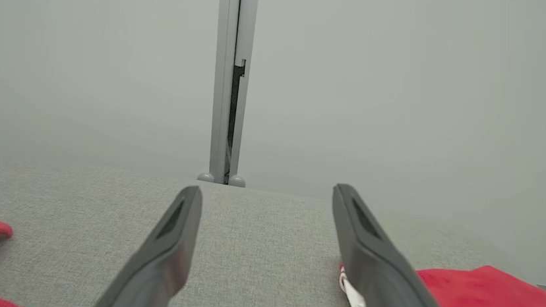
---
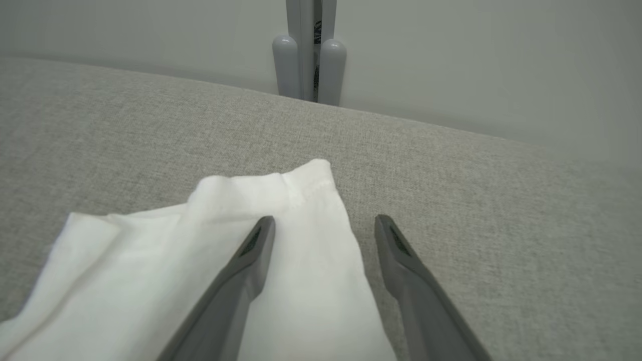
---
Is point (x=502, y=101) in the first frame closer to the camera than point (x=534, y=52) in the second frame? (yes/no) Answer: No.
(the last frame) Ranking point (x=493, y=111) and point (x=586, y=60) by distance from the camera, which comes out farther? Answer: point (x=493, y=111)
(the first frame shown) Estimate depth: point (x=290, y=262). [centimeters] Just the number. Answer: 31.8
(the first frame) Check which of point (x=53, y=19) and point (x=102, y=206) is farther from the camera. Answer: point (x=53, y=19)
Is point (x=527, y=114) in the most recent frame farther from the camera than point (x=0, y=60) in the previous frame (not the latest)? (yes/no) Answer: No.
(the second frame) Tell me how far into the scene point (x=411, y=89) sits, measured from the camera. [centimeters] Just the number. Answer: 40.6
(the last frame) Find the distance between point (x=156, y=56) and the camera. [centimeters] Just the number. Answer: 42.8
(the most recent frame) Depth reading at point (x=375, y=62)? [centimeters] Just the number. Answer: 38.1
